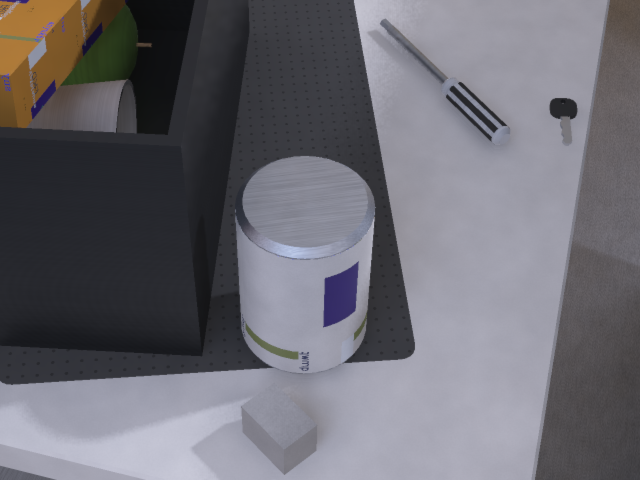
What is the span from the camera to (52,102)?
722 mm

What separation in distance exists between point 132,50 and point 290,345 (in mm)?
260

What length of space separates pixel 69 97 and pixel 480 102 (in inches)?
10.98

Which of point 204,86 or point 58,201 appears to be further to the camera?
point 204,86

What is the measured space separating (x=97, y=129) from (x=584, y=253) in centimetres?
135.5

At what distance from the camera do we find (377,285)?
717 millimetres

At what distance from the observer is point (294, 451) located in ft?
2.03

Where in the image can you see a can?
(304,262)

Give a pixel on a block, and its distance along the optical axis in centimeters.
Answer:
(279, 428), 61.8 centimeters

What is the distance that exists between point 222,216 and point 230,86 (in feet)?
0.28

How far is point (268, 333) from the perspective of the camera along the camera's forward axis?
64.8cm

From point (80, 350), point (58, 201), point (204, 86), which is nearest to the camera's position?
point (58, 201)

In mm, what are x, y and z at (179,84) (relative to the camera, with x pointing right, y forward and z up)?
(-70, 581, 77)

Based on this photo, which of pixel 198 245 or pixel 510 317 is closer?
pixel 198 245

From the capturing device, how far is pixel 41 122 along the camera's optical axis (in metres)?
0.72

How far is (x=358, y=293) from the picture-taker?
2.086ft

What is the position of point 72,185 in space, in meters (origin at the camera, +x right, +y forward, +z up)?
(-0.122, 0.576, 0.027)

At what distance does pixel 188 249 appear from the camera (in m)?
0.61

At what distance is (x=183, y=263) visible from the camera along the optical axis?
617 mm
